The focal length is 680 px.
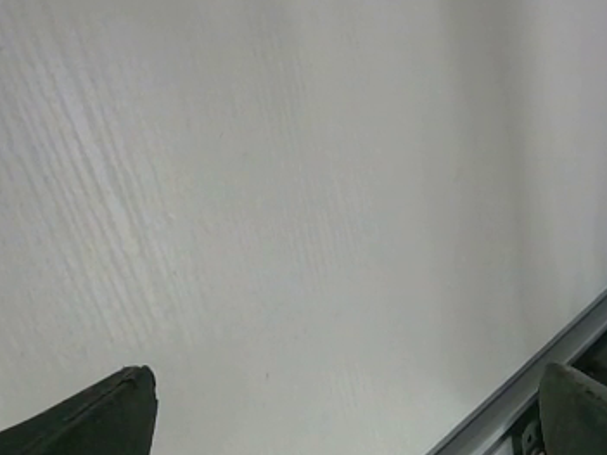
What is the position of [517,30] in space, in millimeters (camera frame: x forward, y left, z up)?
(444, -139, 127)

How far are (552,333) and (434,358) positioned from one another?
157 millimetres

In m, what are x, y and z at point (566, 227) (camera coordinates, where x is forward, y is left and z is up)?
(0.527, -0.208, 0.000)

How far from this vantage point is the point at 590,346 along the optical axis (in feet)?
1.881

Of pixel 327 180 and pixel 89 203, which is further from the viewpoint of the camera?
pixel 327 180

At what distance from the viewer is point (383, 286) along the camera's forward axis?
1.278 ft

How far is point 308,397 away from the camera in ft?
1.186

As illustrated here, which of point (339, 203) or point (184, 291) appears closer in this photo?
point (184, 291)

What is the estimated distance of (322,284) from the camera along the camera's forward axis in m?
0.357

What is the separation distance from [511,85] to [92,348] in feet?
1.036

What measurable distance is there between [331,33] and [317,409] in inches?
7.73

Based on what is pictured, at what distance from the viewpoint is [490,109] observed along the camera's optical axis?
0.436 metres

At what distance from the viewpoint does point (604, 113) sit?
0.542 metres

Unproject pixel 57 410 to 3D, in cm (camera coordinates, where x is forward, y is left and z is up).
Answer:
(11.3, 4.1, -3.1)

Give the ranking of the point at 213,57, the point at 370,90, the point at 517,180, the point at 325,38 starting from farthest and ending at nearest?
the point at 517,180 > the point at 370,90 > the point at 325,38 > the point at 213,57

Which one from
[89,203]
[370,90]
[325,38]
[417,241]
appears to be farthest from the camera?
[417,241]

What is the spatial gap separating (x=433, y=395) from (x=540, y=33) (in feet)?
0.835

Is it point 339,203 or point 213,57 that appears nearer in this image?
point 213,57

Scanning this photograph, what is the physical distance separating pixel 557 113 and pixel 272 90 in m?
0.265

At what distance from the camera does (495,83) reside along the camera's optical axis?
437 mm

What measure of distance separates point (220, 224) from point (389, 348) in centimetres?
14.8

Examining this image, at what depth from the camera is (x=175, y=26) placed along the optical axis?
28.5cm

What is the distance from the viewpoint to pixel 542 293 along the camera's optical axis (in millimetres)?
517
